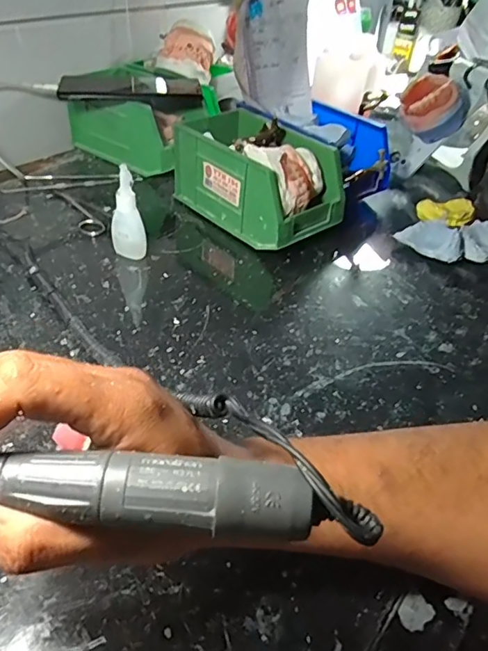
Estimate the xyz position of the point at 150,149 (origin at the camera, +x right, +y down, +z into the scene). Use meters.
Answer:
(-0.110, -0.207, 0.605)

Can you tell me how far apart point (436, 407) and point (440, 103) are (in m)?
0.397

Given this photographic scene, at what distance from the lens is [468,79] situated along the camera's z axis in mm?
624

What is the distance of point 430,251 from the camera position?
524mm

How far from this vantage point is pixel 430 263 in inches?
20.75

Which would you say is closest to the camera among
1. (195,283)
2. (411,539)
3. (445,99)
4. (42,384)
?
(42,384)

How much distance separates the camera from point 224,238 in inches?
21.39

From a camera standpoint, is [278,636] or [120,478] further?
[278,636]

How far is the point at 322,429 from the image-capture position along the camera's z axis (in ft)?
1.143

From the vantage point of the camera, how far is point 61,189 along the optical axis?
58.3cm

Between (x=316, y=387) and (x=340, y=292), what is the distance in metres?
0.125

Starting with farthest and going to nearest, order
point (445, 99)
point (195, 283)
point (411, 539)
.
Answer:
point (445, 99) > point (195, 283) > point (411, 539)

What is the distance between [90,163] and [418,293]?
0.442m

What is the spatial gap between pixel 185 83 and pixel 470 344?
0.473 m

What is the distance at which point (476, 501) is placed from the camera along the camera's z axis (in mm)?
246

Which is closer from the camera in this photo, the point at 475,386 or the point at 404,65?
the point at 475,386

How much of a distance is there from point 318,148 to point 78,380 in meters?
0.422

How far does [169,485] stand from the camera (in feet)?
0.582

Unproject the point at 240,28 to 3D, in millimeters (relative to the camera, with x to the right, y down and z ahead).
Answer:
(-3, -317, 550)

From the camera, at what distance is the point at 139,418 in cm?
19.5

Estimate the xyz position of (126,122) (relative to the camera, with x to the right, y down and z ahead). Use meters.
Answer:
(-0.139, -0.240, 0.608)

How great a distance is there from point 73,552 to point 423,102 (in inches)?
23.51
